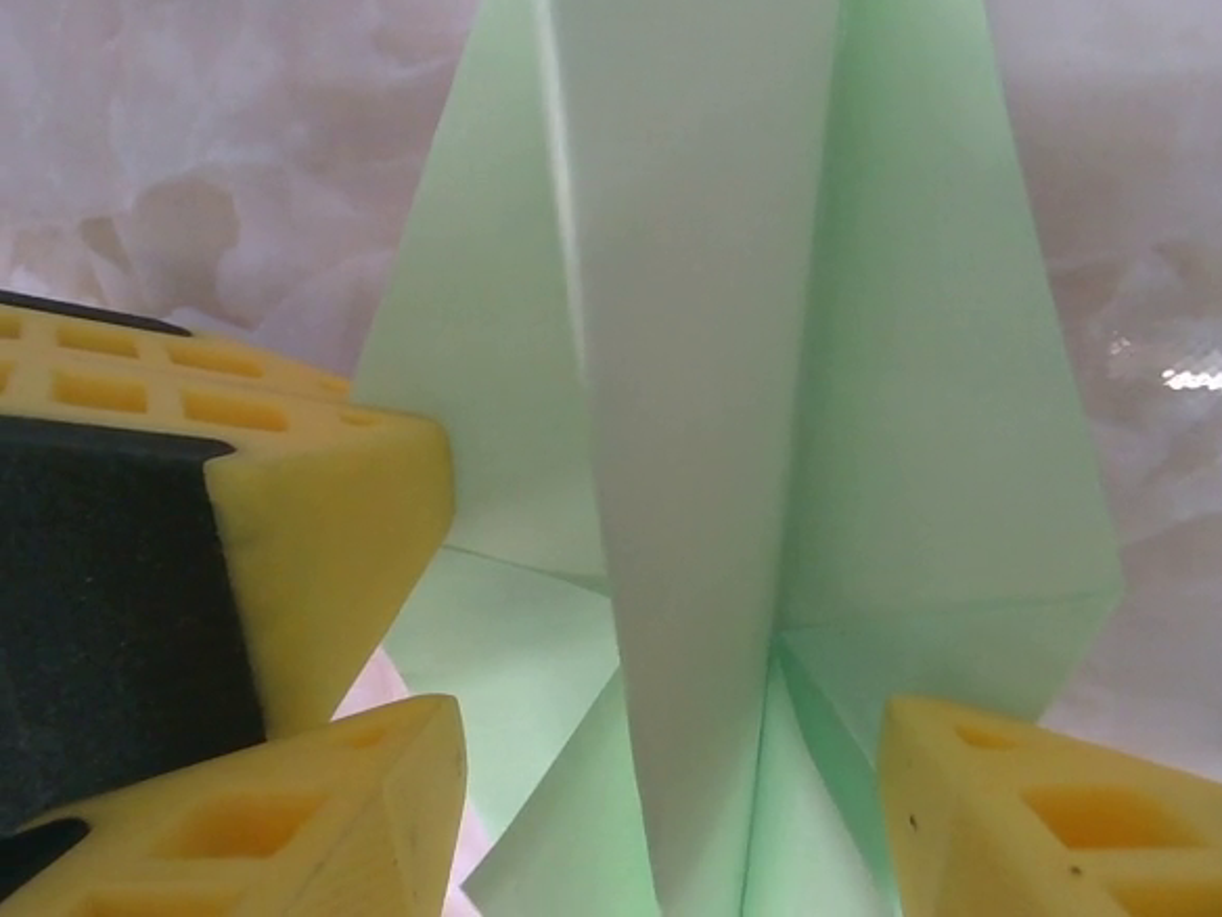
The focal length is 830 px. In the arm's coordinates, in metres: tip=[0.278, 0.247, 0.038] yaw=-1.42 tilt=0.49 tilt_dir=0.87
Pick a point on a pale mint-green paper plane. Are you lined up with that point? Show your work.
Pale mint-green paper plane: pixel (796, 440)
Where the gripper would land: (708, 688)
Error right in the picture ≈ 0.010 m
Error up in the picture ≈ 0.032 m
Picture right, in the arm's axes = (cos(yaw), sin(yaw)) = (cos(-1.42), sin(-1.42)) = (0.150, -0.989)
Picture up, in the arm's axes = (-sin(yaw), cos(yaw)) = (0.989, 0.150)
Move = error right * picture right + error up * picture up = 0.010 * (0.150, -0.989) + 0.032 * (0.989, 0.150) = (0.033, -0.005) m
Goal = tip + move = (0.278, 0.247) + (0.033, -0.005) = (0.311, 0.242) m
Distance to move = sqrt(0.033^2 + (-0.005)^2) = 0.033 m
Lined up (within 0.02 m)? 0.033 >= 0.02, so no
